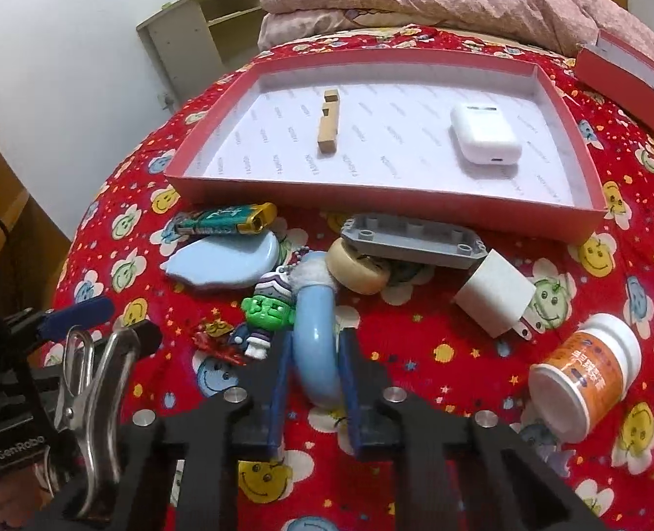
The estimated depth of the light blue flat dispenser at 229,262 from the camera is 16.2 centimeters.
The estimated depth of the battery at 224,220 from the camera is 16.3 centimeters.
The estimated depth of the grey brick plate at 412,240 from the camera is 14.0 centimeters.
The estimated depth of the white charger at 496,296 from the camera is 11.0 centimeters.
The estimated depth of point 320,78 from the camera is 25.7 centimeters.
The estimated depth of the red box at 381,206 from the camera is 15.1 centimeters.
